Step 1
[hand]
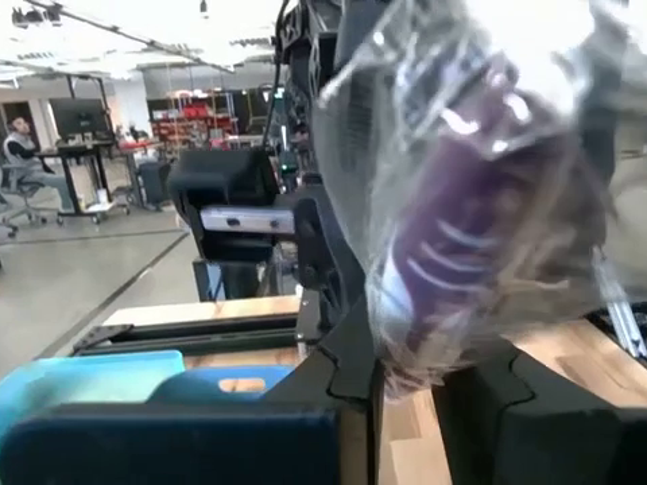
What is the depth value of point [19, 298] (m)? about 3.44m
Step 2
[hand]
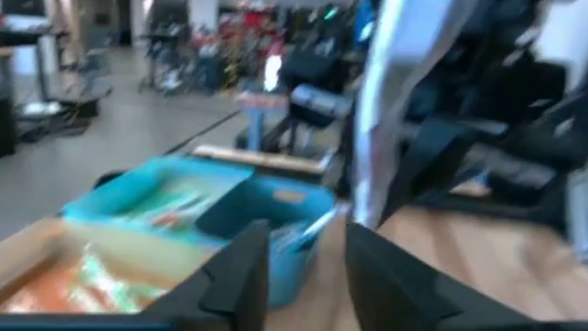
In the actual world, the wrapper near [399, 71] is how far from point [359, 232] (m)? about 0.06m
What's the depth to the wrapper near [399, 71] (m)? about 0.12m
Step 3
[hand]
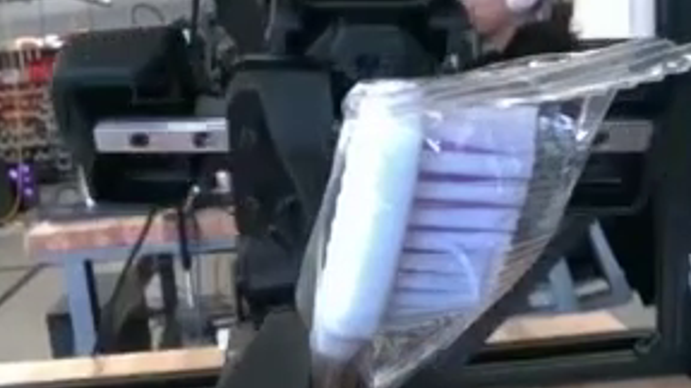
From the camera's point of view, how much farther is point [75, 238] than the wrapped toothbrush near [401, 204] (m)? about 1.59m
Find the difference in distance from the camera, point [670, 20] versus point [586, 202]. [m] about 0.40m
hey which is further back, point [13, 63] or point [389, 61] point [13, 63]
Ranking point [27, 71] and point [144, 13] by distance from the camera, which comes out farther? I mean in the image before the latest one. point [144, 13]
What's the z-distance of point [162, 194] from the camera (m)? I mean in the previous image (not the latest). about 0.67m
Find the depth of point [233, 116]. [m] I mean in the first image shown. about 5.05m
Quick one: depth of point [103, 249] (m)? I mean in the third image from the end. about 4.45m
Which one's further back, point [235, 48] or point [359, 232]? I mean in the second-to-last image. point [235, 48]
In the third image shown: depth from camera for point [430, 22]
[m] about 0.25m
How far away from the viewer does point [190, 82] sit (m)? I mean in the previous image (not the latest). about 5.75m
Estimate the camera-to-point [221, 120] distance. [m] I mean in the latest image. about 0.24m
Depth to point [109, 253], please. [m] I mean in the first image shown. about 4.27m
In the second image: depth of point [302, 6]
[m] about 5.29m
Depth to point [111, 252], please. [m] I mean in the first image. about 4.32m
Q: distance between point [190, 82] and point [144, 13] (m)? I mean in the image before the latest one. about 1.14m
